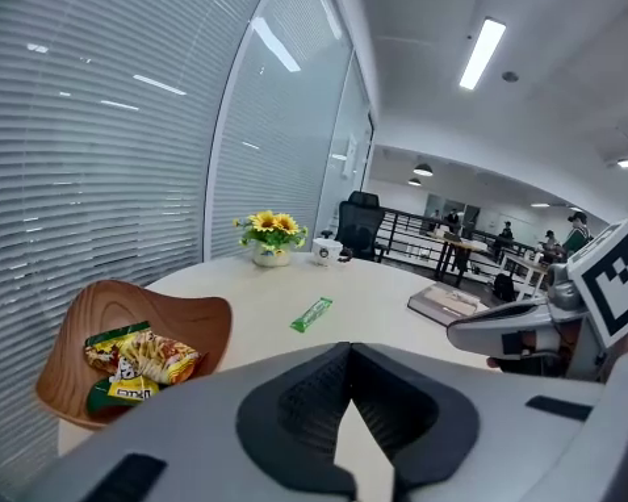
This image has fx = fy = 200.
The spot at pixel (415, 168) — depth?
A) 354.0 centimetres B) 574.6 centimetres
A)
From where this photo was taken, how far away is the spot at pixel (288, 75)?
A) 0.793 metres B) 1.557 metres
A)
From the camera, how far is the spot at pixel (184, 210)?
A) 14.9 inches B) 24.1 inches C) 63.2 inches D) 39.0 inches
B)
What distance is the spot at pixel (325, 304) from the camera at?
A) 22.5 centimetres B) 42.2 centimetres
B)
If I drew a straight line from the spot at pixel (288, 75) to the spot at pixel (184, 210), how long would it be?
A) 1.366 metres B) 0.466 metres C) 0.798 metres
C)
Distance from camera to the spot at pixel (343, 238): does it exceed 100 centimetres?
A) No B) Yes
B)
